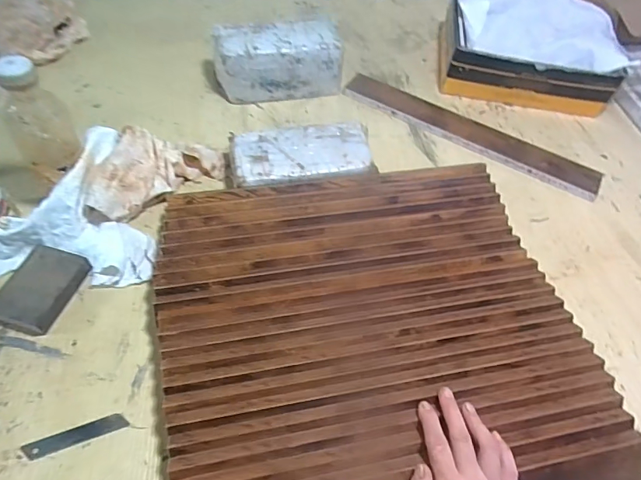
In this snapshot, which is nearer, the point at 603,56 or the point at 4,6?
the point at 603,56

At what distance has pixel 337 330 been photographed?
0.485 meters

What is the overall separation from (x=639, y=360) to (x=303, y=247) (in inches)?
17.59

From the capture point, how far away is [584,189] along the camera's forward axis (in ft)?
2.343

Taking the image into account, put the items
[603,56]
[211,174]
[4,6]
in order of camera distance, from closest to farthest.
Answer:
[211,174] < [603,56] < [4,6]

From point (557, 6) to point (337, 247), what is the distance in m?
0.696

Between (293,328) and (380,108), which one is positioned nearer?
(293,328)

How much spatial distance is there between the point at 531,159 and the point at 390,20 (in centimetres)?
49.6

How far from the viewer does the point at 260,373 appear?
1.496 feet

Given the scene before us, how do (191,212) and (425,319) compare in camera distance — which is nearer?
(425,319)

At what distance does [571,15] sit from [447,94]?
27.2 centimetres

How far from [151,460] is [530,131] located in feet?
2.599

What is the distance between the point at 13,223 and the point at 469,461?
1.911 feet

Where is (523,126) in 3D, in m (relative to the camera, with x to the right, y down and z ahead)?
(0.381, -0.213, 0.817)

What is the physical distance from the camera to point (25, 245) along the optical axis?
1.853 ft

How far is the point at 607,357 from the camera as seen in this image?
1.834ft

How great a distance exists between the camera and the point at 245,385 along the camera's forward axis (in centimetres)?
44.8

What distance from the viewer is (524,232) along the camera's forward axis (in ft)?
2.193

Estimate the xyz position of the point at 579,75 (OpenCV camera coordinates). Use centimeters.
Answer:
(45.4, -28.9, 76.6)

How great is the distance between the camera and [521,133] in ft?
2.646

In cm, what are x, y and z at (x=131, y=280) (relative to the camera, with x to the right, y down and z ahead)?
(-24.5, 5.2, 56.8)

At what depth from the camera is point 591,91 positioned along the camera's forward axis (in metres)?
0.787

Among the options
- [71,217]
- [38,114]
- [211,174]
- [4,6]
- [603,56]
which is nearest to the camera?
[38,114]
